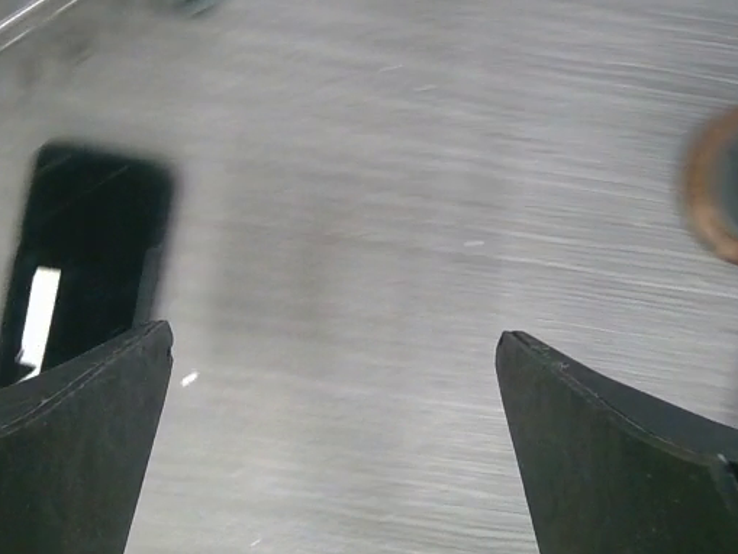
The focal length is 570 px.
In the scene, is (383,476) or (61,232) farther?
(383,476)

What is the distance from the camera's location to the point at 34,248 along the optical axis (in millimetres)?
285

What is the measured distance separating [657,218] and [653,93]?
0.233ft

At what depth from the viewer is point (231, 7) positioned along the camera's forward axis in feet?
1.001

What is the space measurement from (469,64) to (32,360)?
284mm

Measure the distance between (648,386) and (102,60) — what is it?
353mm

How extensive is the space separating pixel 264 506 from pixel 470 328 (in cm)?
14.9

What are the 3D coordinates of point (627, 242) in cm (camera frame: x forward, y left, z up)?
(32.6, -14.5, 1.9)

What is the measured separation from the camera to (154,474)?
0.300m

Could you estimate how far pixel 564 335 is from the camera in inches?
12.70

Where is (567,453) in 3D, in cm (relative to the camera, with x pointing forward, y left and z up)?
(10.5, -3.6, -3.2)

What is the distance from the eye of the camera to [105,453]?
0.108 meters

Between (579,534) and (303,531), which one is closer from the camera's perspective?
(579,534)

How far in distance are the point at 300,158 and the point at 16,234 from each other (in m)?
0.158

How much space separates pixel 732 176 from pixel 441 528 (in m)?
0.253

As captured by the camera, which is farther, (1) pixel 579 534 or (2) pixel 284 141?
(2) pixel 284 141

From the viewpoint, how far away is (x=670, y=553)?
0.240 ft

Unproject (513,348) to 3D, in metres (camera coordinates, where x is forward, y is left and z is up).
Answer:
(0.138, -0.035, -0.017)

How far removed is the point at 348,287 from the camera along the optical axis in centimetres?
31.1

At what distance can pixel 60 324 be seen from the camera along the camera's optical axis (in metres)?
0.286

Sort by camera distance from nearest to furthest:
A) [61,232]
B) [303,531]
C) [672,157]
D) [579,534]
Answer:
[579,534] → [61,232] → [303,531] → [672,157]

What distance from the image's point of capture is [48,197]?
0.940 ft

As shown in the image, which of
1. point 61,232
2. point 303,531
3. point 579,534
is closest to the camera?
point 579,534
